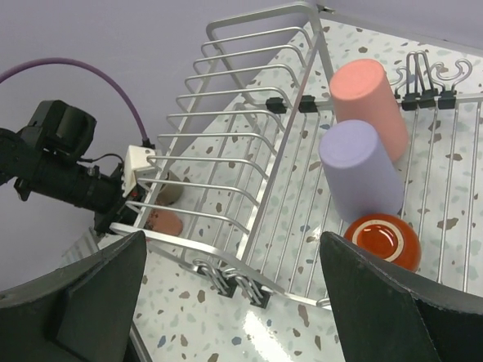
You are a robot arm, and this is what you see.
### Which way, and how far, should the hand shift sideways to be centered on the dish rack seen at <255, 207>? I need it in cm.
2.0 centimetres to the right

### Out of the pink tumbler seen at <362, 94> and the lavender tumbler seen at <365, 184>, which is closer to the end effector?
the lavender tumbler

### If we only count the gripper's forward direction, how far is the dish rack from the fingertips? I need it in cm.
roughly 11.0 centimetres

